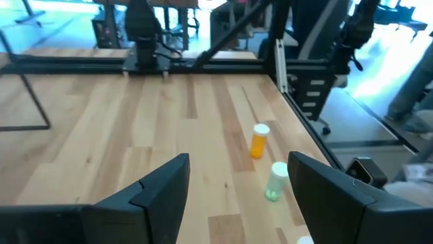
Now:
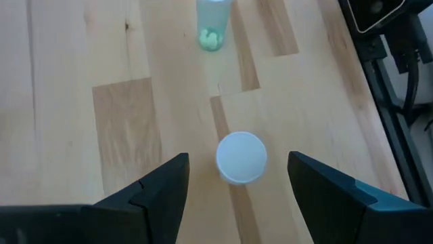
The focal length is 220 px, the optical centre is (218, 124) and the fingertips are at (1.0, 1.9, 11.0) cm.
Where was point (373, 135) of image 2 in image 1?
out of view
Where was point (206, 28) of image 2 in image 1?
[269, 189]
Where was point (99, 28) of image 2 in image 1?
[211, 186]
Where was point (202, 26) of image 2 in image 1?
[267, 188]
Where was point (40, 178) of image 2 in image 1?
out of view
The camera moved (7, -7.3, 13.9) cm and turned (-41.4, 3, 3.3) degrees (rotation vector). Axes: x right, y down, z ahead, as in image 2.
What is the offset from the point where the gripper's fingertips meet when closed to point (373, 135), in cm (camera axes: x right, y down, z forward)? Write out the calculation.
In image 1: out of view, so can't triangulate
Depth ~ 18.8 cm
Right of the camera ~ 13.4 cm
Down from the camera ~ 1.0 cm
From the fingertips = (right, down, depth) - fingertips = (13.4, 1.0, 18.8) - (1.0, 1.9, 11.0) = (12.4, -0.9, 7.8) cm
Would the fingertips close on that exact spot? no
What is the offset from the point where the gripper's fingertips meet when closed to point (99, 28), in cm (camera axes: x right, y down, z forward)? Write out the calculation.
In image 1: (211, 186)
Lens distortion: small
Corrected for the turn = (211, 186) rotated by (41.4, -3, -3.3) degrees = (197, 19)
Parallax in x = 197 - 99 = 98 px
Pixels from centre = 197 - 218 = -21 px
Depth = (focal length * move right - pixels from centre * move ahead) / parallax = (220 * 7 - (-21) * 13.9) / 98 = (1540 - (-291.9)) / 98 = 1831.9 / 98 = 18.7 cm
Right of the camera ~ -10.3 cm
Down from the camera ~ -8.2 cm
From the fingertips = (right, down, depth) - fingertips = (-10.3, -8.2, 18.7) - (1.0, 1.9, 11.0) = (-11.3, -10.1, 7.7) cm
Would the fingertips close on that exact spot? no
